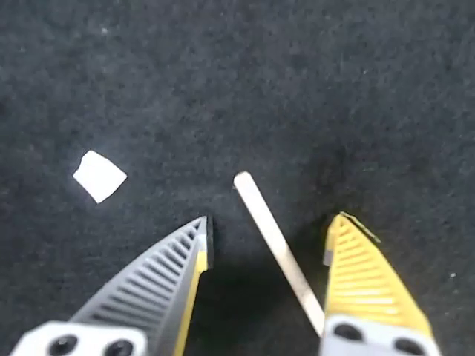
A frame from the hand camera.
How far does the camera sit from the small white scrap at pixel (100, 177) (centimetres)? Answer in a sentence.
The z-distance from the camera to the small white scrap at pixel (100, 177) is 11.1 centimetres.
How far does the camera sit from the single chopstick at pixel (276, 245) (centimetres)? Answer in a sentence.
The z-distance from the camera to the single chopstick at pixel (276, 245) is 12.1 centimetres.
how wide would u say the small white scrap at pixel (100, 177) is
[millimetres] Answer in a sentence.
The real-world width of the small white scrap at pixel (100, 177) is close to 15 millimetres.
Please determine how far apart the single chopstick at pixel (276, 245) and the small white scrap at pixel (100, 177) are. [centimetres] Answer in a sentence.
From the single chopstick at pixel (276, 245) to the small white scrap at pixel (100, 177) it is 6.5 centimetres.
